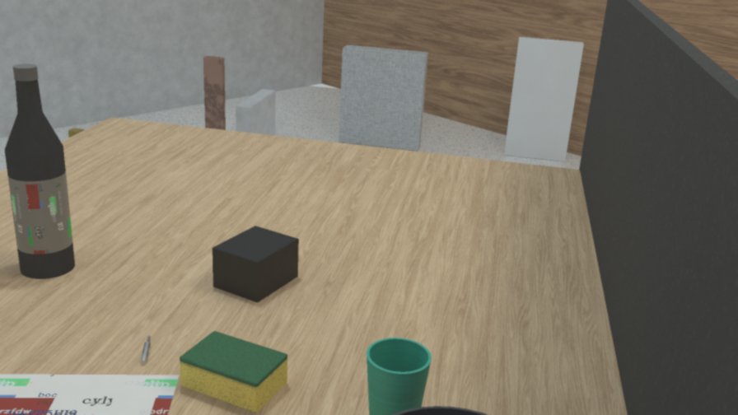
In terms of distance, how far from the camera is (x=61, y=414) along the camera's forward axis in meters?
0.82

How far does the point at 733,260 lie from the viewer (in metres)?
0.57

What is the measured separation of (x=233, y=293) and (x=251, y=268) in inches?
2.36

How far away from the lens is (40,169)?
3.406ft

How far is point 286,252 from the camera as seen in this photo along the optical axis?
1.10 metres

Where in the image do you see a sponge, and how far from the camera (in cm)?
[234,370], 84.2 cm

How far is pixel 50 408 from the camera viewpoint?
2.712ft

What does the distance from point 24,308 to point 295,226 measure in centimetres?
46.4

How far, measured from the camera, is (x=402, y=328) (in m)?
1.02

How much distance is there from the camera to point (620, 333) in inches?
38.34

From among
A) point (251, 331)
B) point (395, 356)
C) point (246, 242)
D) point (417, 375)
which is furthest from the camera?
point (246, 242)

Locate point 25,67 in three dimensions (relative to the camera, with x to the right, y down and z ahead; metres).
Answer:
(-0.458, -0.188, 1.013)

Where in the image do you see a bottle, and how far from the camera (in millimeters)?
[38, 185], 1044 millimeters

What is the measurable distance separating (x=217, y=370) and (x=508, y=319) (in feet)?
1.39

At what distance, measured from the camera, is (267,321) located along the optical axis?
102.0 cm

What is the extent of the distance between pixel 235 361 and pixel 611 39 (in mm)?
967

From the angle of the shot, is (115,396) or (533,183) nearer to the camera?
(115,396)

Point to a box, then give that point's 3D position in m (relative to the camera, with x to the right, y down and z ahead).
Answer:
[255,263], at (-0.156, 0.076, 1.043)

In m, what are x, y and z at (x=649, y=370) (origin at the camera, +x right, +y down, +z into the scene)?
(0.292, 0.169, 0.790)

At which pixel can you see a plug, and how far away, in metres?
[146,351], 0.924 metres

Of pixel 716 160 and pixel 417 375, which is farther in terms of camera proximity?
pixel 417 375
